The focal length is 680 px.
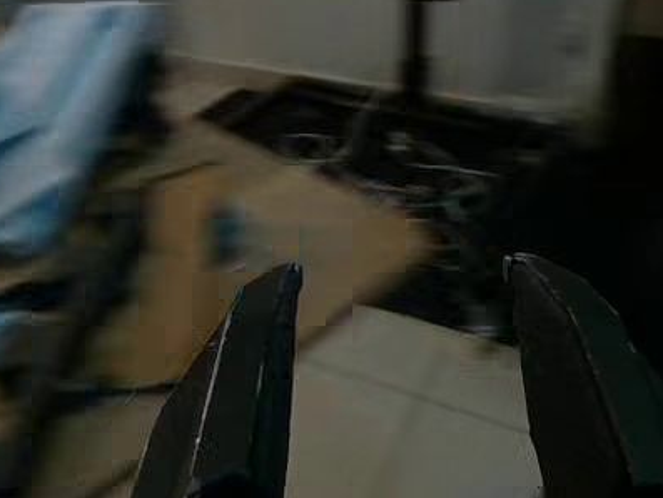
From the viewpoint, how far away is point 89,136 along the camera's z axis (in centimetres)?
41.8

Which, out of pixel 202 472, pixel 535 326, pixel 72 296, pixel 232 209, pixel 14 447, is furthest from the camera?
pixel 232 209

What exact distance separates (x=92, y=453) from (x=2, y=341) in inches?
3.26

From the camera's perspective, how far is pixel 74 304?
32.0 centimetres

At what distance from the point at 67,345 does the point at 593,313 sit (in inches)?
10.33

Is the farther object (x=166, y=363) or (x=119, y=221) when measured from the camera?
(x=119, y=221)

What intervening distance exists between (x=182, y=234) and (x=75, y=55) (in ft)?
0.569

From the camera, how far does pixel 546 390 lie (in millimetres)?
91

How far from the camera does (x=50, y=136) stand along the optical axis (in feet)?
1.345

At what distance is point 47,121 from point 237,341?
379 millimetres

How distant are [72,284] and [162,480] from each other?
0.283 metres

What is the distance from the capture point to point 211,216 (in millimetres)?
374

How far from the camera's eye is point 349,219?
0.409 metres

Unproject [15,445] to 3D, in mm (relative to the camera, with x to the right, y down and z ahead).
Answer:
(-118, 73, 265)

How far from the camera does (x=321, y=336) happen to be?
1.100ft

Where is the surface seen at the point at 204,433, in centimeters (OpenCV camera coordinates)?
(-1.3, 1.9, 7.4)

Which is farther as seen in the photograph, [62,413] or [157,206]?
[157,206]

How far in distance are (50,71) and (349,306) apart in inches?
10.36

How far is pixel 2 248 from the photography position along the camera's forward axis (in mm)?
386

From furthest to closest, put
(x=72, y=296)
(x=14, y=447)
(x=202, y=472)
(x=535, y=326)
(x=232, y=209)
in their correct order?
1. (x=232, y=209)
2. (x=72, y=296)
3. (x=14, y=447)
4. (x=535, y=326)
5. (x=202, y=472)

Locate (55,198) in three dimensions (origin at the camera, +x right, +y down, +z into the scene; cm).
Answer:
(-15.8, -3.0, 39.2)

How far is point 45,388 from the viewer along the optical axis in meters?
0.285

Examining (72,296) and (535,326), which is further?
(72,296)
